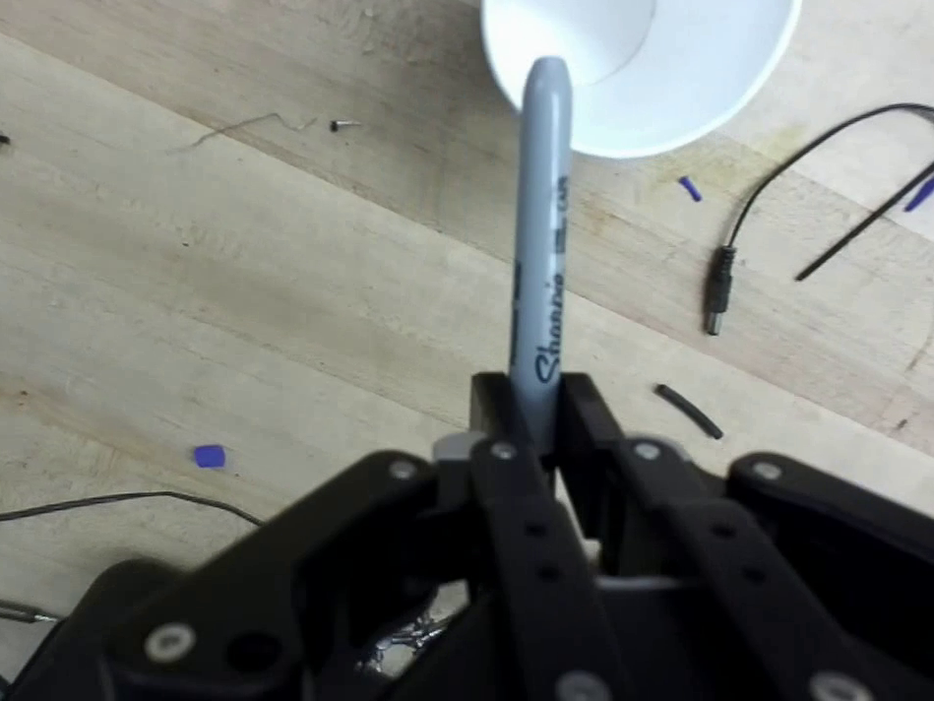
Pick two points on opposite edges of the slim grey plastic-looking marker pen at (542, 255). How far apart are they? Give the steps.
Actual size: about 1.1 cm
Endpoints: (515, 254), (565, 257)
Apparent size = sqrt((565 - 515)^2 + (257 - 254)^2) = 50 px
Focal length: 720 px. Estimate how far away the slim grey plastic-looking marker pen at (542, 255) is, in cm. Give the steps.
Distance = focal length * actual size / apparent size = 720 * 1.1 / 50 = 15.8 cm
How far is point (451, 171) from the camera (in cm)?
33.4
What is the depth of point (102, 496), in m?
0.418
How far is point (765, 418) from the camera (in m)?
0.391
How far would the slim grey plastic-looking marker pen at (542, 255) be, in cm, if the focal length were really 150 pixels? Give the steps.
Distance = focal length * actual size / apparent size = 150 * 1.1 / 50 = 3.3 cm
